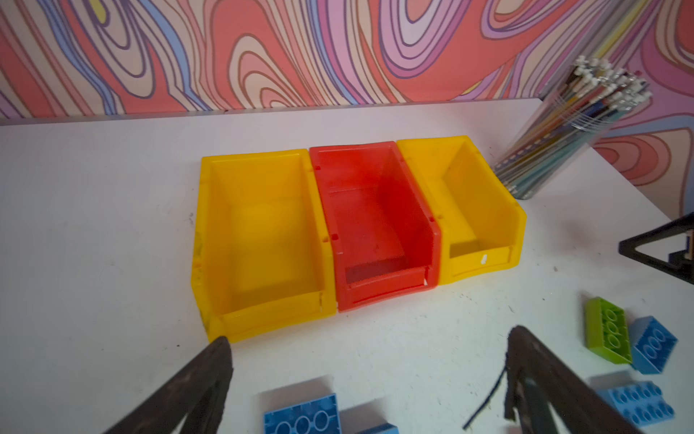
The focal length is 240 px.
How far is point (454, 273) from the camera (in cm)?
28.8
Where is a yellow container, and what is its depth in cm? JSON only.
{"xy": [264, 272], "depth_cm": 29.1}
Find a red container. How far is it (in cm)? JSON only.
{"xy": [384, 231], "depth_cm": 34.6}
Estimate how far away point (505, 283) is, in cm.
33.2
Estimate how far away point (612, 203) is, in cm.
45.2
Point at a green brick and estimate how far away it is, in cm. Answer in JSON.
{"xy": [605, 338], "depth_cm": 29.0}
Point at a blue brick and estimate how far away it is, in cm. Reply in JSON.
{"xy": [637, 400], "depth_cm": 25.6}
